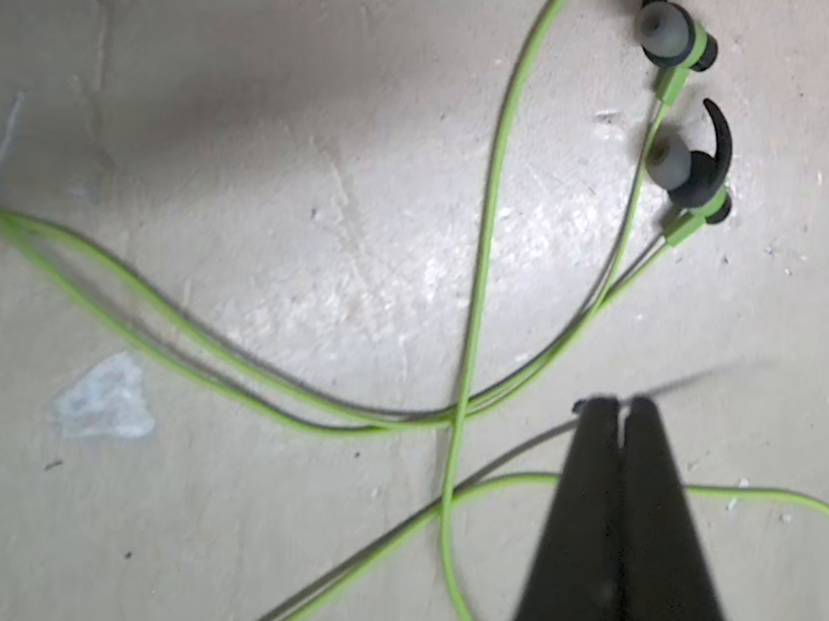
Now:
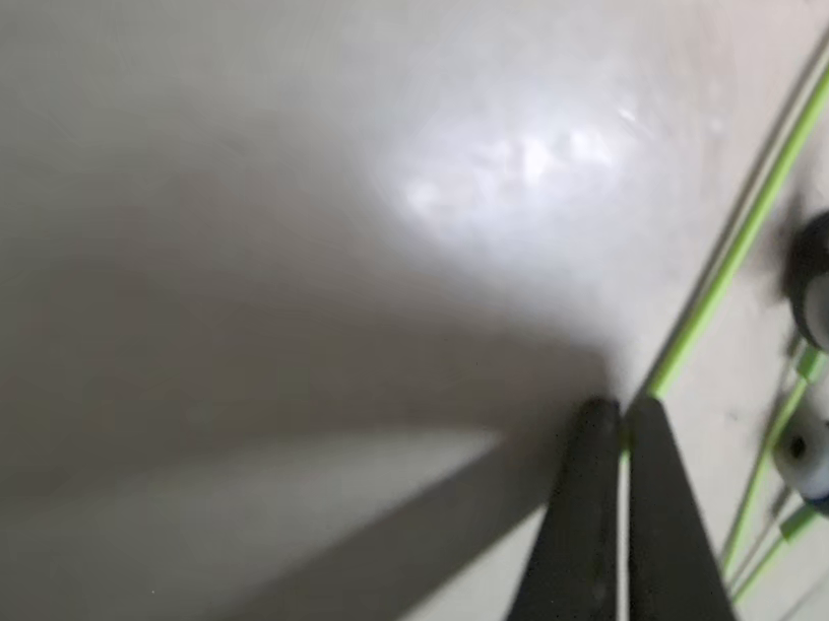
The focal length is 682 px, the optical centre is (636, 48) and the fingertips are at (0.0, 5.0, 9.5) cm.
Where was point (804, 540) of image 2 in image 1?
[683, 245]
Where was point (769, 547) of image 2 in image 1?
[654, 253]
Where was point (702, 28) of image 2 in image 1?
out of view
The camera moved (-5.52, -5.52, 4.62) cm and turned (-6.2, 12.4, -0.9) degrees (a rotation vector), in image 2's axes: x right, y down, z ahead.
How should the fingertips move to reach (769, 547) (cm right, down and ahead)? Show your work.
In image 1: (654, 253)
Lens distortion: small
Without the rotation = (654, 253) rotated by (6.2, -12.4, 0.9) degrees = (504, 177)
Disparity in y = 177 − 547 = -370 px
Pixels from centre = 177 − 48 = 129 px
Depth = (focal length × move down − pixels from centre × move ahead) / disparity = (682 × (-5.52) − 129 × 4.62) / (-370) = (-3764.64 − 595.98) / (-370) = -4360.62 / (-370) = 11.8 cm
Right of the camera ≈ 2.3 cm
Down from the camera ≈ 8.1 cm
Offset = (right, down, depth) − fingertips = (2.3, 8.1, 11.8) − (0.0, 5.0, 9.5) = (2.3, 3.1, 2.3) cm
Would closing now pinch that exact spot? no
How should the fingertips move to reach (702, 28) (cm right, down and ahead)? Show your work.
In image 1: out of view, so can't triangulate
Estimated depth ≈ 8.2 cm
Right of the camera = (x − centre x) × depth / focal length = (702 − 636) × 8.2 / 682 = 0.8 cm
Down from the camera = (y − centre y) × depth / focal length = (28 − 48) × 8.2 / 682 = -0.2 cm
Offset = (right, down, depth) − fingertips = (0.8, -0.2, 8.2) − (0.0, 5.0, 9.5) = (0.8, -5.2, -1.3) cm
Would closing now pinch that exact spot? no
